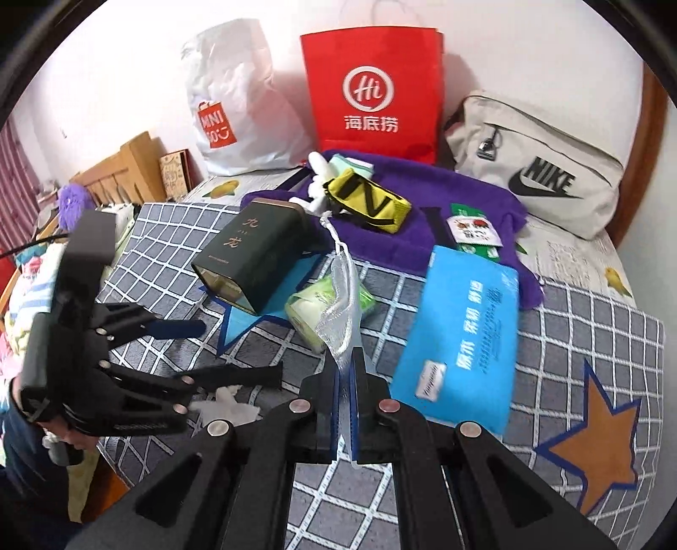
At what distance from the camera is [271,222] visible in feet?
0.875

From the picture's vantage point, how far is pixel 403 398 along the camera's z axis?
0.497 feet

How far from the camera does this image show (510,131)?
29.4cm

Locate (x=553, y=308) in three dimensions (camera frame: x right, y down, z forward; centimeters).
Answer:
(24.2, 2.4, 23.0)

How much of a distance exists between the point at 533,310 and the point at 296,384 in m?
0.261

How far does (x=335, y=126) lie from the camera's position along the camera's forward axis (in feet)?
1.367

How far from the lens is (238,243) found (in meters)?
0.251

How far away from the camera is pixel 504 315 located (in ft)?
0.578

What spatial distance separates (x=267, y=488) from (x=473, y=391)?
147 mm

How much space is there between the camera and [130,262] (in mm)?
347

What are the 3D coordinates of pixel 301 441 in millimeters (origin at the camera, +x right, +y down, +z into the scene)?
(-12, 43, 64)

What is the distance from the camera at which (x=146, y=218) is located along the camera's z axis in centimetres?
41.9

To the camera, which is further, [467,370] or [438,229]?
[438,229]

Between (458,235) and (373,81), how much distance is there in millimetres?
286

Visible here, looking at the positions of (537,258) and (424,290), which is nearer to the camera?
(424,290)

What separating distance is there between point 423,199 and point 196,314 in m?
0.354

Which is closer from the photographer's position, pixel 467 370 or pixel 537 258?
pixel 467 370
